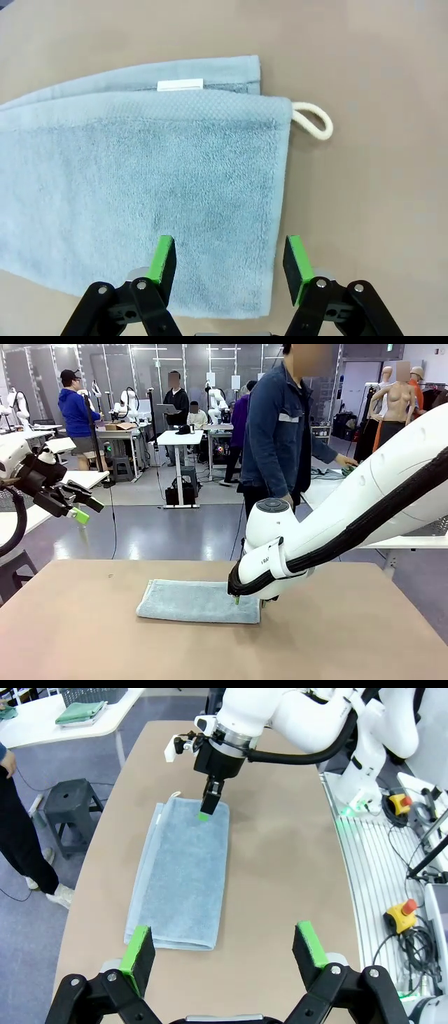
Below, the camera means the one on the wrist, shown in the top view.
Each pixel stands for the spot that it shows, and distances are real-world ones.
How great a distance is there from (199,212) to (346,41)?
154mm

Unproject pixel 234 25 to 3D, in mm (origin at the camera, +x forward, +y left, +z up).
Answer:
(148, -6, 97)

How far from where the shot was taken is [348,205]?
0.159 metres

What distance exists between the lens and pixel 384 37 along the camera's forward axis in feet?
0.447

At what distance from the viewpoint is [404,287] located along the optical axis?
0.165 metres

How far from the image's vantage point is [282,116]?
0.142 metres

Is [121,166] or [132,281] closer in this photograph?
[132,281]

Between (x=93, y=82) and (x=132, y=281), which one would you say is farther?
(x=93, y=82)

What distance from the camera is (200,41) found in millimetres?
152

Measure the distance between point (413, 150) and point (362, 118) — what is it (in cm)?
4.9

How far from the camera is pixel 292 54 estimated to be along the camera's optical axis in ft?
0.484

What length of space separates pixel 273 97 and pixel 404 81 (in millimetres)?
101

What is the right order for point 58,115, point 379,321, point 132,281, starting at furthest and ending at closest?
point 58,115
point 132,281
point 379,321

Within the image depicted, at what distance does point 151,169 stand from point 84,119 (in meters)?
0.066

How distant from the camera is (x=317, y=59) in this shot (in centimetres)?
14.6

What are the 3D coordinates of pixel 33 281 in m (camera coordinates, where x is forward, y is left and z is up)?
(0.210, 0.218, -0.122)

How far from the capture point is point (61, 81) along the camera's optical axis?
167 millimetres

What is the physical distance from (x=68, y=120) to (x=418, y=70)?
0.268 m

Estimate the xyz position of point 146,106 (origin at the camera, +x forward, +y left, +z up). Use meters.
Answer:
(0.158, 0.052, 0.045)

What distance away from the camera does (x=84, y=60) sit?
163 millimetres

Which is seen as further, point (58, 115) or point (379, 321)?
point (58, 115)

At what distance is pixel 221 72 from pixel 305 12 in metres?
0.072

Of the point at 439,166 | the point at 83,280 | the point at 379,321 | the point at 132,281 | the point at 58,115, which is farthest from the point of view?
the point at 83,280
